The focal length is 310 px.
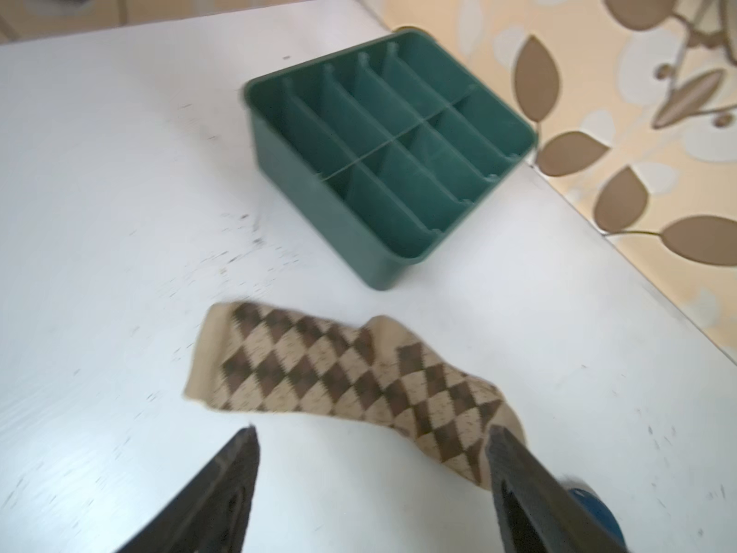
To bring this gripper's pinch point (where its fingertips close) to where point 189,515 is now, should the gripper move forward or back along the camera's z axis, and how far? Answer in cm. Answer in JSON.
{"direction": "back", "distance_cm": 3.3}

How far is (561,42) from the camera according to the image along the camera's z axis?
436 mm

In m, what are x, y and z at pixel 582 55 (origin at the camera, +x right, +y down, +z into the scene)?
(0.302, -0.292, 0.427)

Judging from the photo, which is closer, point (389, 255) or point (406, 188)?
point (389, 255)

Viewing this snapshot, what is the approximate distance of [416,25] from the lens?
0.571 metres

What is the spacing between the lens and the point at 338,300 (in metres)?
0.323

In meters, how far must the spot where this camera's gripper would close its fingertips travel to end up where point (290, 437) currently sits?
0.193

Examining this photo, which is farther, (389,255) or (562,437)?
(562,437)

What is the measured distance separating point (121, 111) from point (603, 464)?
63.1 centimetres

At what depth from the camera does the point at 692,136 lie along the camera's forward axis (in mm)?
392

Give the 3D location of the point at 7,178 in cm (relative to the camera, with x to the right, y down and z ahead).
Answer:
(-32.9, -8.4, 28.3)

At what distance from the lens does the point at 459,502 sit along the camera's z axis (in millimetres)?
275

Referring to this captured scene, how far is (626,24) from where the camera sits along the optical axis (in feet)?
1.258

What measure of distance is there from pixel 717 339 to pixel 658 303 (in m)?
0.123

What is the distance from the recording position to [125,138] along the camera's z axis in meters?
0.331

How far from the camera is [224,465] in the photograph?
0.076 meters

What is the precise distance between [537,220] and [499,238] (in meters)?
0.087

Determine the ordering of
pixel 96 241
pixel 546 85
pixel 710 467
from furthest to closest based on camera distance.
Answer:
1. pixel 546 85
2. pixel 710 467
3. pixel 96 241

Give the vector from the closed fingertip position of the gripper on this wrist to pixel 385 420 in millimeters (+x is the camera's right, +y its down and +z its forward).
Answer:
(15, 71, 182)

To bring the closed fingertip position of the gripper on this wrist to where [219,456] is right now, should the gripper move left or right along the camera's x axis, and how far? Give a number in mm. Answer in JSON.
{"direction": "left", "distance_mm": 37}

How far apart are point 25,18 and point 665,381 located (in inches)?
36.25

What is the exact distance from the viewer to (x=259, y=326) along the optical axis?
283 mm

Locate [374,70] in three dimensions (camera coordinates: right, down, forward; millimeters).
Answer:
(8, -264, 417)

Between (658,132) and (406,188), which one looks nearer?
(406,188)

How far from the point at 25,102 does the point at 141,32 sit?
0.165 metres

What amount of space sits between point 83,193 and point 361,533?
37.6 centimetres

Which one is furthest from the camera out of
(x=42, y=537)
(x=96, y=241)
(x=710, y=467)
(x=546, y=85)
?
(x=546, y=85)
